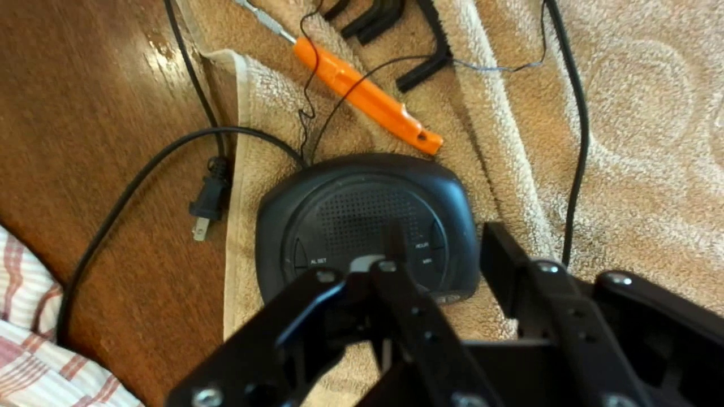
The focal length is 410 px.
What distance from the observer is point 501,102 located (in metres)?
0.251

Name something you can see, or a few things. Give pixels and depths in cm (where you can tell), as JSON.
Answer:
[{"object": "tan towel", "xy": [634, 169], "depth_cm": 29.2}, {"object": "light grey button", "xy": [365, 263]}, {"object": "plug", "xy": [209, 195], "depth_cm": 25.8}]

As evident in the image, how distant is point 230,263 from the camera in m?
0.278

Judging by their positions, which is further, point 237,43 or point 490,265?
point 237,43

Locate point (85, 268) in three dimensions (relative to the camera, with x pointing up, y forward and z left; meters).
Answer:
(-0.042, 0.275, 0.185)

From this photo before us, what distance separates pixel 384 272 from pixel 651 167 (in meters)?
0.265

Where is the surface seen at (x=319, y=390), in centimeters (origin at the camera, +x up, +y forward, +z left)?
(-13.5, 30.0, 3.3)

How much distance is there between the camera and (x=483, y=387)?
72mm

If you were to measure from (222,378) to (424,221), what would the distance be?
0.568 ft

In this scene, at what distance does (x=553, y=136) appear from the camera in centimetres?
28.5

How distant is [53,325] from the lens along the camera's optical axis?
270 mm

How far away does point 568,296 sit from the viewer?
10.4cm

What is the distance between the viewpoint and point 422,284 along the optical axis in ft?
0.821

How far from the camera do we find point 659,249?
0.305 m

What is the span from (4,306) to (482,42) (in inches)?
13.09

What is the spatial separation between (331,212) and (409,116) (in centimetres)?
7.4

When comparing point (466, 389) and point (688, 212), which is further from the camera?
point (688, 212)

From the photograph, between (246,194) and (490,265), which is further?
(246,194)
